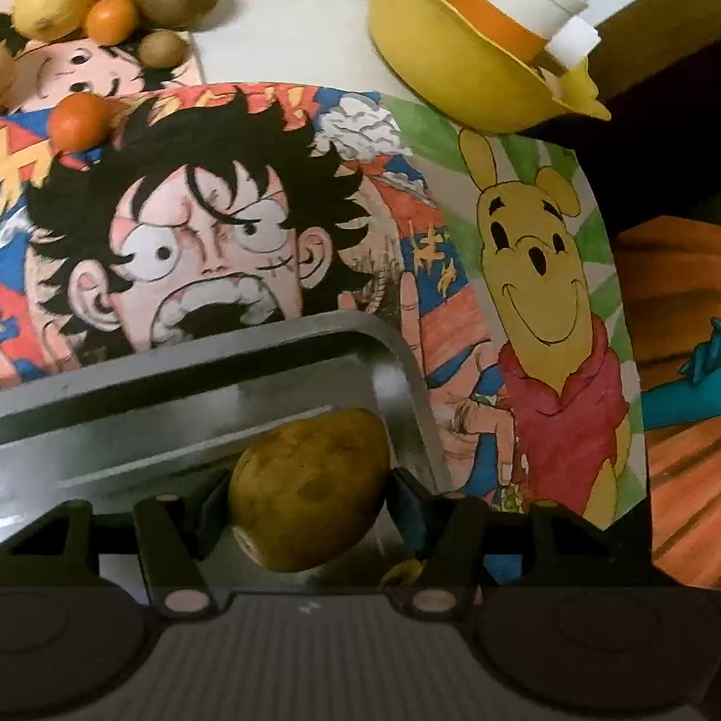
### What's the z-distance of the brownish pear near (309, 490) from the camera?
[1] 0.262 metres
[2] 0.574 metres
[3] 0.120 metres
[3] 0.120 metres

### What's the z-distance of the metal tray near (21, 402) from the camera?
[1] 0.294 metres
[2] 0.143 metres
[2] 0.143 metres

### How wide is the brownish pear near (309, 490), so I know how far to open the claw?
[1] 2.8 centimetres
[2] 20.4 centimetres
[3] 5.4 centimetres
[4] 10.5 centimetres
[3] 5.4 centimetres

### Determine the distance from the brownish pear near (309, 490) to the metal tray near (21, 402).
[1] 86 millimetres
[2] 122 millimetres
[2] 122 millimetres

